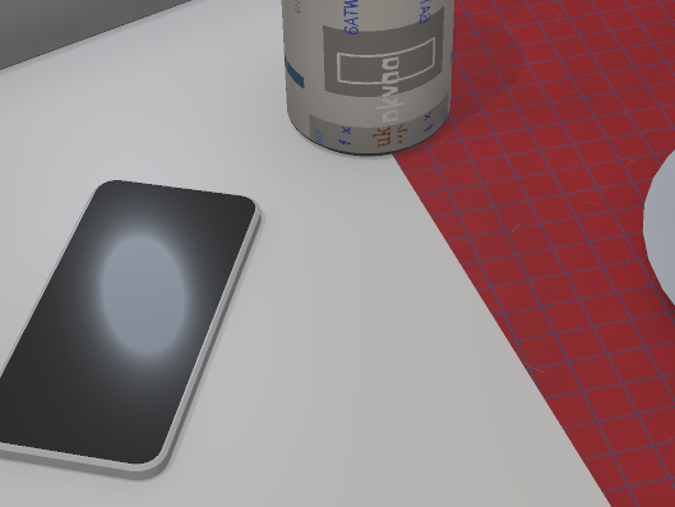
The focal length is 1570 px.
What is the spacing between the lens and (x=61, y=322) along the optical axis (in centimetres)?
60.6

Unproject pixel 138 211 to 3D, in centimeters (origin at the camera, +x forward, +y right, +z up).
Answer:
(65.4, -8.3, 1.8)

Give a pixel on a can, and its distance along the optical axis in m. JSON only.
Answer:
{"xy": [368, 15], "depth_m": 0.636}

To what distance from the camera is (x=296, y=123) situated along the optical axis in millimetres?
697

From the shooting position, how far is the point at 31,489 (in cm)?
55.6

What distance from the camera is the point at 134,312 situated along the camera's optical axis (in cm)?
61.0

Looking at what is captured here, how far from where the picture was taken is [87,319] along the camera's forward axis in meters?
0.607

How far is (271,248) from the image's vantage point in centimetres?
64.8

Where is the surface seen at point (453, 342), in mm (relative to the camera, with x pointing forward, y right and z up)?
(606, 45, -34)

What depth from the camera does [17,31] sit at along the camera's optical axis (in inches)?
28.77

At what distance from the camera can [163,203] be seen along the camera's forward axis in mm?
657

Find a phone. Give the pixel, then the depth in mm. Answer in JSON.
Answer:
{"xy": [120, 331], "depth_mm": 602}
